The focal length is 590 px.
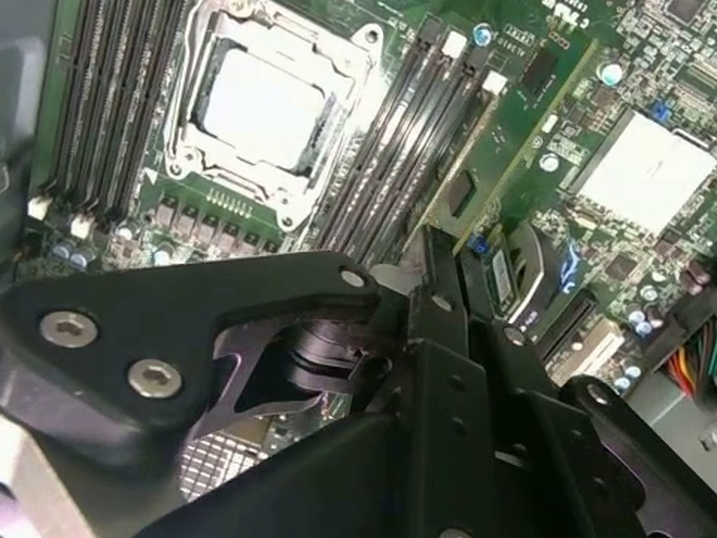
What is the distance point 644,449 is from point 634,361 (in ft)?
0.725

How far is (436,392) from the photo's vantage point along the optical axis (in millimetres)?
87

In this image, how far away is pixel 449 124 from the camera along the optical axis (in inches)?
10.04

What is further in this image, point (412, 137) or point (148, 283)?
point (412, 137)

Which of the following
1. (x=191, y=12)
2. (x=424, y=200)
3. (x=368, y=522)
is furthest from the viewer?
(x=424, y=200)

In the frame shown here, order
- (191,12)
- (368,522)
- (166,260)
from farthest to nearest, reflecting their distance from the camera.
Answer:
(166,260) > (191,12) > (368,522)

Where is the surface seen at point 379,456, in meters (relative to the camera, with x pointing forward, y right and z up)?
(0.080, 0.003, -0.026)

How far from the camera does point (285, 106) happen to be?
254 millimetres

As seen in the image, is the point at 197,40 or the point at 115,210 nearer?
the point at 197,40

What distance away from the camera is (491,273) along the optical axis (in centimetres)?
25.1

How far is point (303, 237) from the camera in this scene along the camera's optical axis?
0.293 meters

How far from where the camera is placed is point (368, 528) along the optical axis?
0.223 feet

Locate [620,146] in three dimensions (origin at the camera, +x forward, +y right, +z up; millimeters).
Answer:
(242, 110, 51)

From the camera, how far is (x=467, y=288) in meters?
0.145

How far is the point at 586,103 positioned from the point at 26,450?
0.239m

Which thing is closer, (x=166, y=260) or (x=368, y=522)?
(x=368, y=522)

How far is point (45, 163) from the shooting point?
0.938 ft

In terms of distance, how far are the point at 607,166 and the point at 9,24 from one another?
24.1 centimetres

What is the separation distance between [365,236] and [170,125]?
0.100 m

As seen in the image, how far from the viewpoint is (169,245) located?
0.303 m

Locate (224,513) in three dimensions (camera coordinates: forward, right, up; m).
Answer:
(0.063, -0.014, -0.026)

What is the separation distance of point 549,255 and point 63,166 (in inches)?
8.71

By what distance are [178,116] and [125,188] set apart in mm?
47
